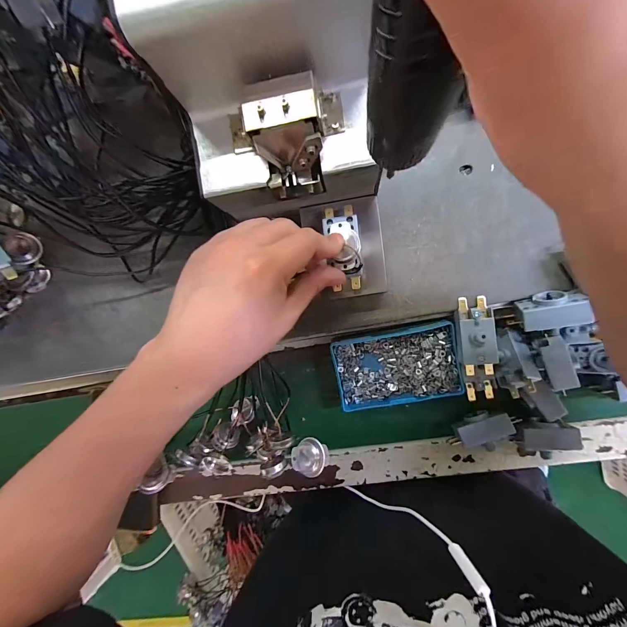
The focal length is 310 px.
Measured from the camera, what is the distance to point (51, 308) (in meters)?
0.32

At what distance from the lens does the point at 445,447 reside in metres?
0.31

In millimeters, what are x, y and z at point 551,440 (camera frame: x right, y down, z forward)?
(212, 113, 273)

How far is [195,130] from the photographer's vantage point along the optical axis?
8.42 inches

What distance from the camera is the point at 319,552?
0.29m

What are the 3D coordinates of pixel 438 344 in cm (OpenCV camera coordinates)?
(11.8, 2.9, 28.9)

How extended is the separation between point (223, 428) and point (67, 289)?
21.6cm

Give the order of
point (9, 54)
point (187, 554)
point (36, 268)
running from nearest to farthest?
point (9, 54)
point (36, 268)
point (187, 554)

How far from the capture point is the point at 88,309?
0.32 m

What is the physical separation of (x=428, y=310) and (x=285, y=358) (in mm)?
150

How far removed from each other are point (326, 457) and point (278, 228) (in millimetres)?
180

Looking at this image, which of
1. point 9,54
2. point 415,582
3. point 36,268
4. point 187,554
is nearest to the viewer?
point 9,54

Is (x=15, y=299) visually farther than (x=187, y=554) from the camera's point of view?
No

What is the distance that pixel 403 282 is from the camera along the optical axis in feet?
0.91

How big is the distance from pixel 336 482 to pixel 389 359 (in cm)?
14.3

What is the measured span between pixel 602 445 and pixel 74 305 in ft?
1.78

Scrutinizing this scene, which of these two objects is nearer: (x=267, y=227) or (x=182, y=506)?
(x=267, y=227)

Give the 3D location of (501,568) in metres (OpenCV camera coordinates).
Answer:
(0.165, 0.224, 0.270)

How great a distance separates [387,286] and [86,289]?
0.992 feet

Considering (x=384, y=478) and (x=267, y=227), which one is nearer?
(x=267, y=227)

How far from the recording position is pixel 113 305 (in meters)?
0.31

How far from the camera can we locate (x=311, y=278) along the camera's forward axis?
21.6cm

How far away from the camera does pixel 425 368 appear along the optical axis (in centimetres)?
29.7
